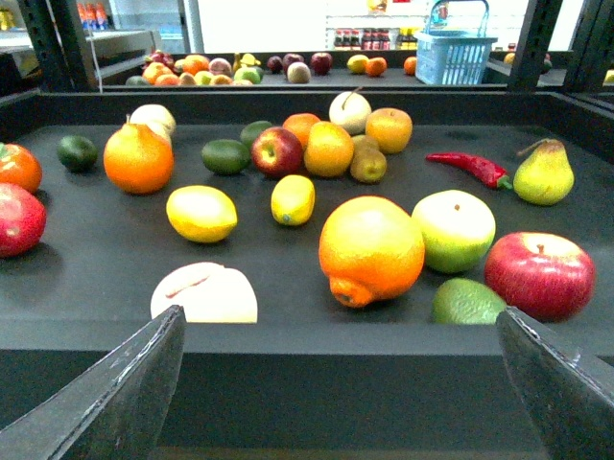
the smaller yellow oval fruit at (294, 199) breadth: 0.056m.
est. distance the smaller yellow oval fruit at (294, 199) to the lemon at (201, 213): 0.112m.
